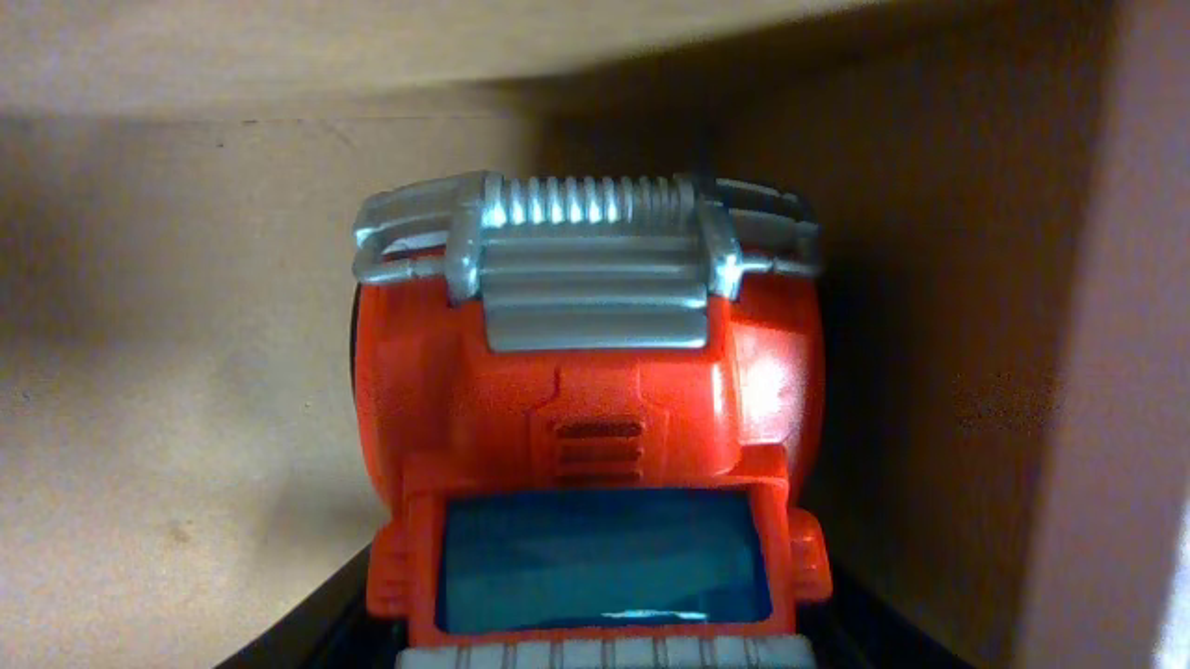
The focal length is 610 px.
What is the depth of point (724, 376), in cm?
6.4
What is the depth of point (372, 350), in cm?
6.6
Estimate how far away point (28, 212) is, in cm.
12.1
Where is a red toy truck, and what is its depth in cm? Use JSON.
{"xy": [588, 326], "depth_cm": 6.4}
